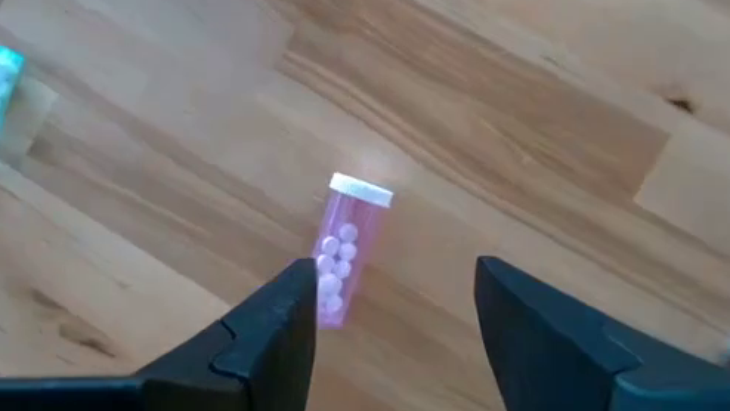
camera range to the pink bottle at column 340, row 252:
21.7cm.
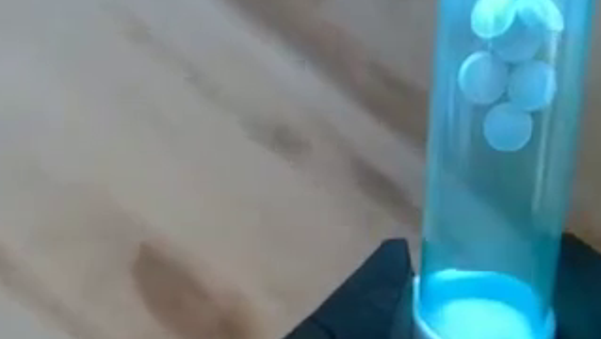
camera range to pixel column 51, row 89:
14.6cm.
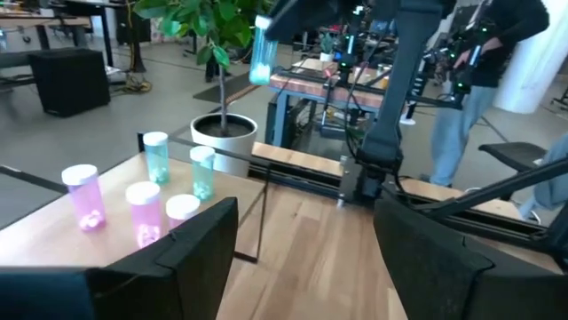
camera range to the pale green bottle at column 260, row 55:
31.5cm.
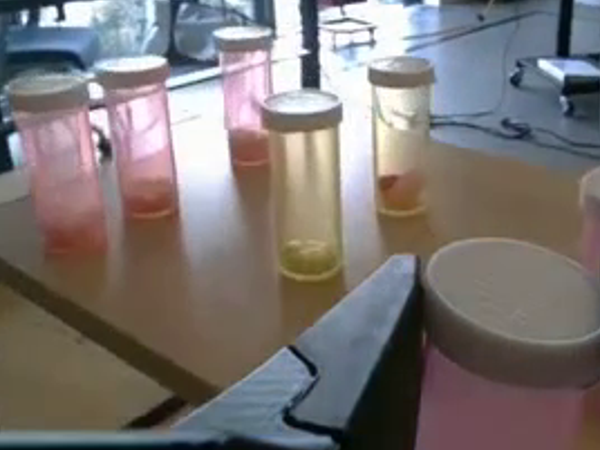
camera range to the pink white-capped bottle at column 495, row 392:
9.0cm.
